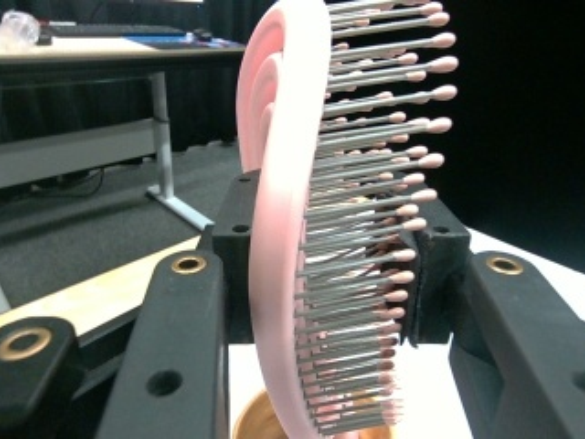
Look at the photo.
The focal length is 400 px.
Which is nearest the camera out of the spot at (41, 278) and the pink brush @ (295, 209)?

The pink brush @ (295, 209)

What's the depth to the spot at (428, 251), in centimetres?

8.5 cm

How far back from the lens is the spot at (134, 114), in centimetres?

188.7 cm

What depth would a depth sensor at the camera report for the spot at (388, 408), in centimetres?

10.1 cm

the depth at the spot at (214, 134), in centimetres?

245.6 cm

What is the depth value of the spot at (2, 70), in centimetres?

78.9 cm

